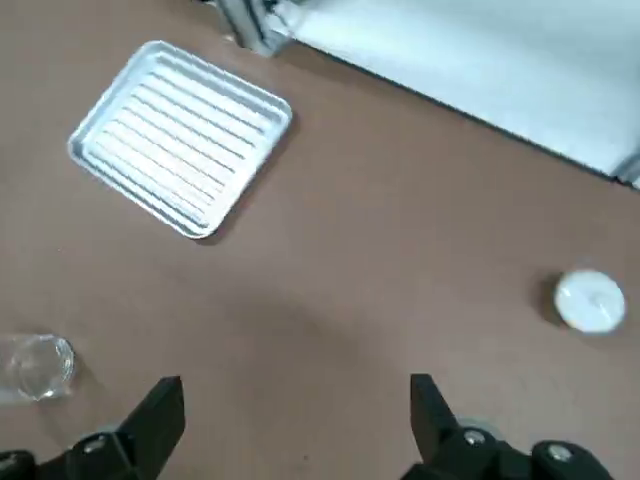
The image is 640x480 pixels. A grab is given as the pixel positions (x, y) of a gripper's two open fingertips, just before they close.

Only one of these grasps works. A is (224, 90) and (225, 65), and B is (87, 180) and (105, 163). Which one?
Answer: B

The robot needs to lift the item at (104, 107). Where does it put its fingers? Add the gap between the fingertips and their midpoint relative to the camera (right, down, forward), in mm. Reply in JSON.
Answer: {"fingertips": [[213, 84], [227, 66]], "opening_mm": 30, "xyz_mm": [-130, -215, 499]}

